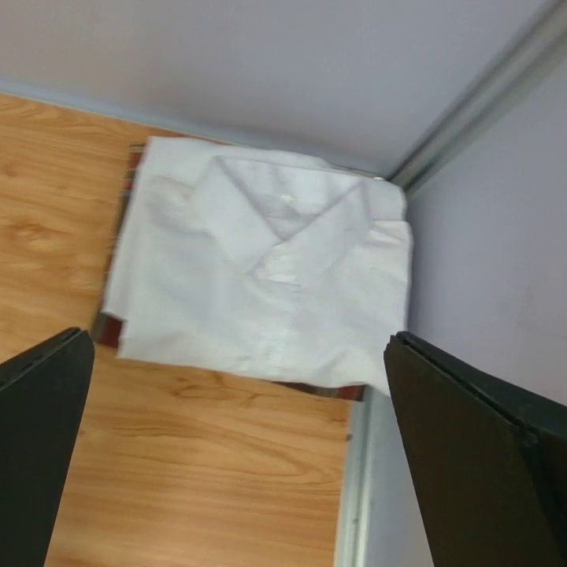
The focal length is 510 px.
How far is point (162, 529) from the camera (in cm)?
46.8
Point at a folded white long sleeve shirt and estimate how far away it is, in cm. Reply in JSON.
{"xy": [263, 272], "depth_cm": 50.3}
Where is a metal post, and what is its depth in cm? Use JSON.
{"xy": [500, 83], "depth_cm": 42.1}
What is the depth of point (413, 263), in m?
0.540
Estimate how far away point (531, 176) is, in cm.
38.3
